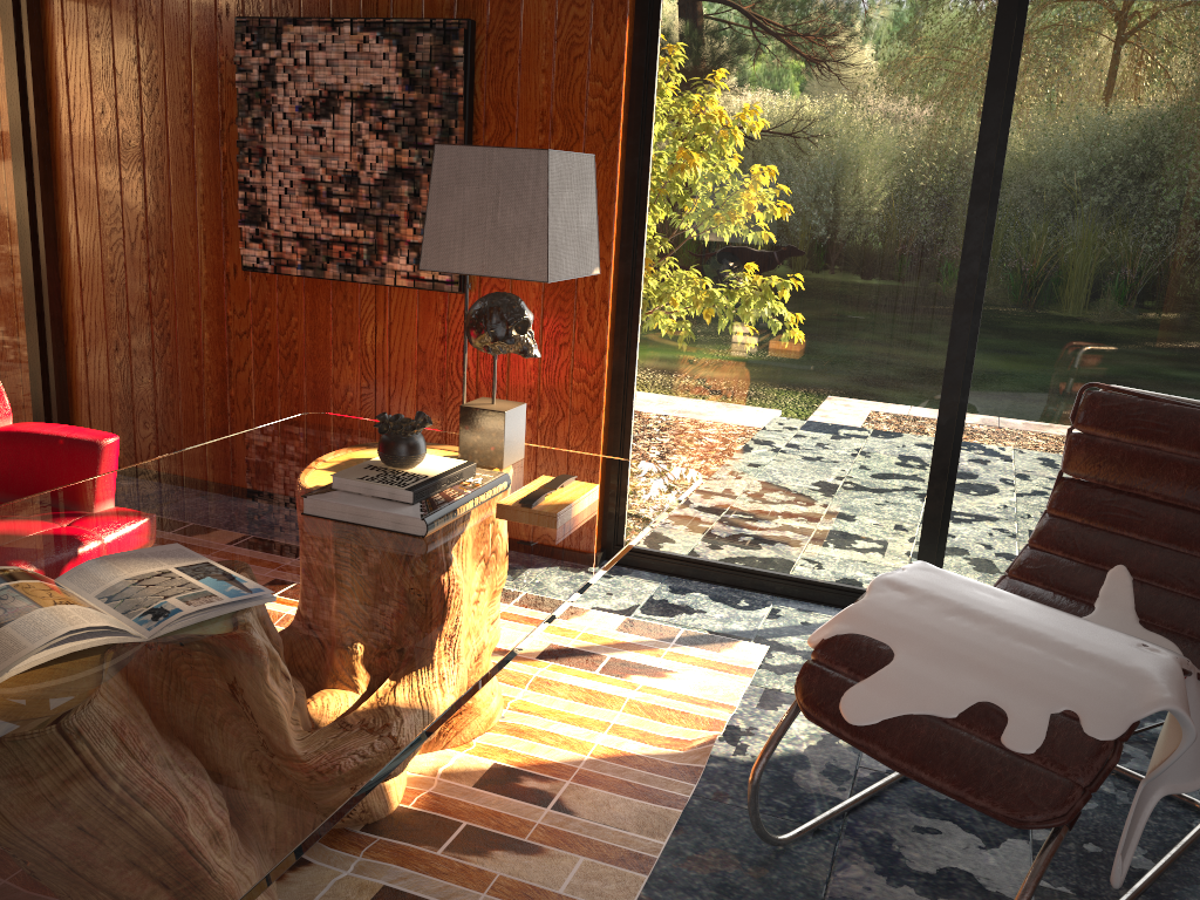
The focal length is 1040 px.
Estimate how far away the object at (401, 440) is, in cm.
217.3
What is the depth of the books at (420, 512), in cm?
217.7
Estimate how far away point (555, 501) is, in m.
2.16
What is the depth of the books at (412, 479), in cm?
217.7
